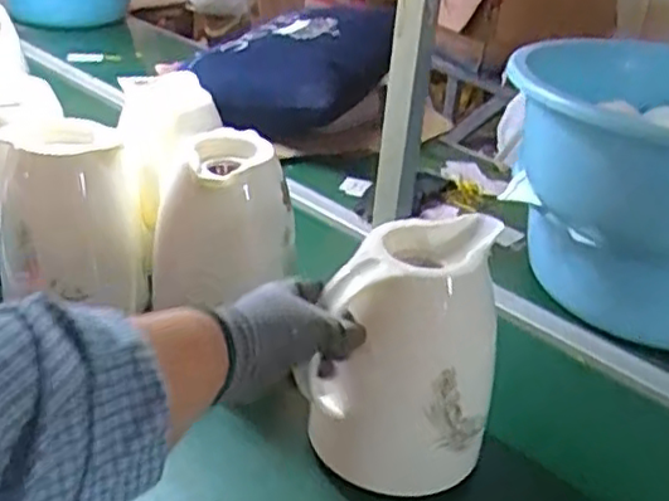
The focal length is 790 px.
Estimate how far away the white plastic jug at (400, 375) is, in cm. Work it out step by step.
Edges: (407, 218), (407, 498)
Physical size ≈ 22.0 cm
Apparent size = 498 - 218 = 280 px
Distance = focal length * physical size / apparent size = 790 * 22.0 / 280 = 62.1 cm
